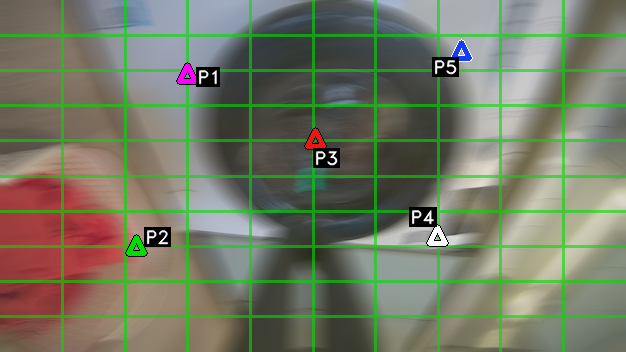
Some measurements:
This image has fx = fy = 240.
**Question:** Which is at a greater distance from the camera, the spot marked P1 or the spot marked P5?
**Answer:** The spot marked P1.

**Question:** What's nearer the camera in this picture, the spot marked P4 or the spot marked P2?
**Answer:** The spot marked P2.

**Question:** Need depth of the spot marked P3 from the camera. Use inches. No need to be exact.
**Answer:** 20 inches.

